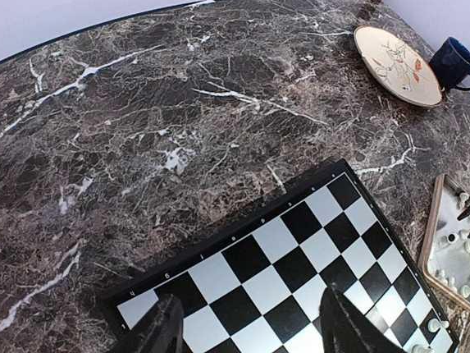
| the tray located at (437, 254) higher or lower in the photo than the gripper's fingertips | higher |
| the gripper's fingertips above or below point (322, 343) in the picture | above |
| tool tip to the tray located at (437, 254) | 13 in |
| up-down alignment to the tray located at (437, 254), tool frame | down by 6 in |
